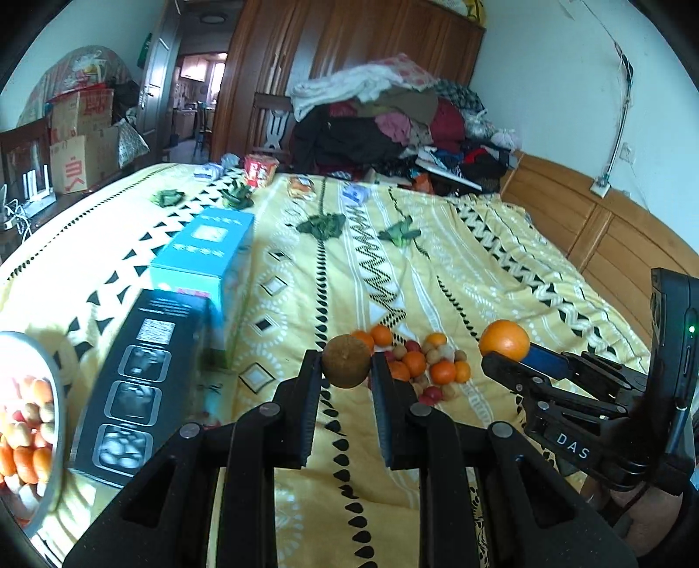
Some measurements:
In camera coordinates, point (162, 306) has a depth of 19.7 cm.
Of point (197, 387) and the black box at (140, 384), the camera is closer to the black box at (140, 384).
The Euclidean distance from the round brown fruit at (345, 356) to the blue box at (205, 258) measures 20.3 cm.
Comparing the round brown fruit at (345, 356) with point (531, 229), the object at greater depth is point (531, 229).
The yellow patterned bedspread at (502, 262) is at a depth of 80.7 cm.
